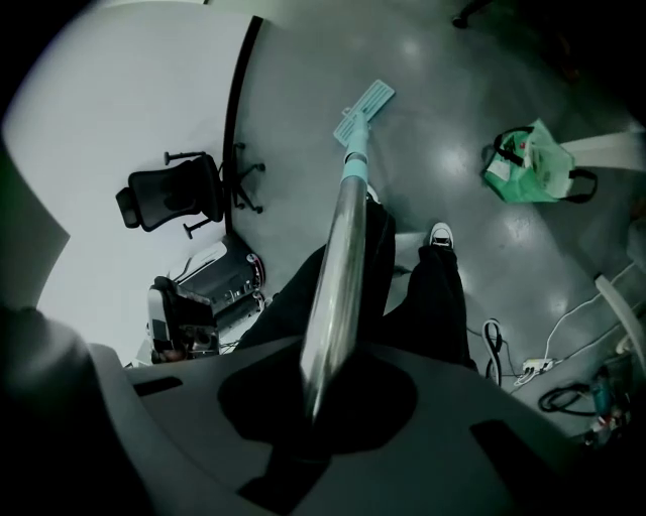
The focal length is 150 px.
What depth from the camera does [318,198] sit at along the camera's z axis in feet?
3.04

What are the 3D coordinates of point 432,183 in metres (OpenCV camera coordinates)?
(0.467, -0.315, 0.534)

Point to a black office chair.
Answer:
[173,198]

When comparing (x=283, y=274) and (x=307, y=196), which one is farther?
(x=283, y=274)

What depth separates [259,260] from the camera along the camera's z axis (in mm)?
1787

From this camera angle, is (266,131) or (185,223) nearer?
(266,131)

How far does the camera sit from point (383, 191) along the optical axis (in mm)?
683

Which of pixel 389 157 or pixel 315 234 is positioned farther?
pixel 315 234

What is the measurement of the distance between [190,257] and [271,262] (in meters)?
1.10

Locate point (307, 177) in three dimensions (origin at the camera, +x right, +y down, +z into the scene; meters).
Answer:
(-0.100, -0.509, 0.908)

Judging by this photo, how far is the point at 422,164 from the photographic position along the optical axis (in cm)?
52.4

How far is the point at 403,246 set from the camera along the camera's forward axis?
0.73m

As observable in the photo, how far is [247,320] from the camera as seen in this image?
2.41m

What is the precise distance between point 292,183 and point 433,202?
871 millimetres

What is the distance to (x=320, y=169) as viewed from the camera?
2.728 feet

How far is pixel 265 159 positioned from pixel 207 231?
1.26 metres

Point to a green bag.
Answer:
[530,165]

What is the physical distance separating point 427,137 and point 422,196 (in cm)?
25.4

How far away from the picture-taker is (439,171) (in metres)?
0.49
